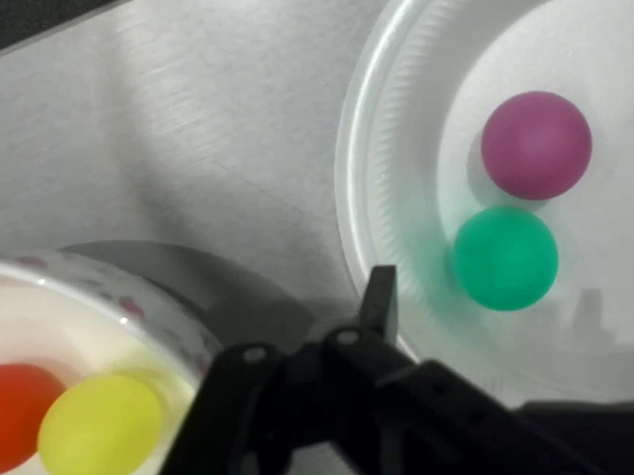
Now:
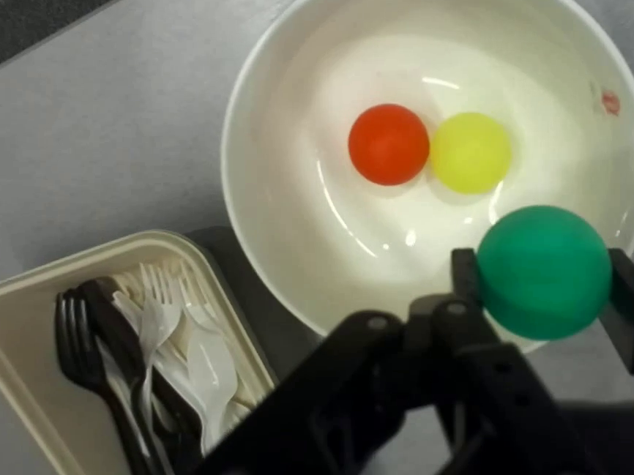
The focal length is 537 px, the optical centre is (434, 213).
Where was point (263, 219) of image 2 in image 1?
out of view
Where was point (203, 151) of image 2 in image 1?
out of view
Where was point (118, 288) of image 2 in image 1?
out of view
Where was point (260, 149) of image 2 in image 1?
out of view
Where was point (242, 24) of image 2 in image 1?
out of view
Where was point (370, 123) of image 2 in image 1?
out of view
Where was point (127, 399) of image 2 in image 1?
out of view
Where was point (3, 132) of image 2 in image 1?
out of view
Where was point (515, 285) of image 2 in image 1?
moved
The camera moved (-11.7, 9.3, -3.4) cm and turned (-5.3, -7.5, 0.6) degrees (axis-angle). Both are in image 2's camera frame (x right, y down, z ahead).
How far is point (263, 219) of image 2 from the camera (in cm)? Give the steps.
In image 1: out of view, so can't triangulate
Estimated depth ≈ 24.9 cm
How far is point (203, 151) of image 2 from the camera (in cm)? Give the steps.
In image 1: out of view, so can't triangulate
Estimated depth ≈ 30.7 cm
